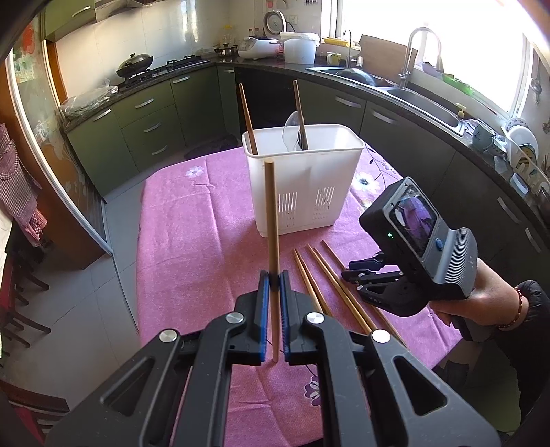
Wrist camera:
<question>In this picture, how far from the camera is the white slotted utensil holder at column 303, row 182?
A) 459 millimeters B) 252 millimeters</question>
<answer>B)</answer>
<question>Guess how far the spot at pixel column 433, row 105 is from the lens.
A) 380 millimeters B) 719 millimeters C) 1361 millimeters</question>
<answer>B)</answer>
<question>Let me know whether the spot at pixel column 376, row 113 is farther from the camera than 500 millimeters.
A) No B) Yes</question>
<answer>B)</answer>
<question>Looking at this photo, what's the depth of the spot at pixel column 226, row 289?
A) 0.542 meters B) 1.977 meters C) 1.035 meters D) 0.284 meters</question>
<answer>D)</answer>
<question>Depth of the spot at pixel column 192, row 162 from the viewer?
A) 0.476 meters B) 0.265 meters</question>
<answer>A)</answer>
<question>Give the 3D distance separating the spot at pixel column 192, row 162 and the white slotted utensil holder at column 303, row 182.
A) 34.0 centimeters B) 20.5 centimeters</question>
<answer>A)</answer>
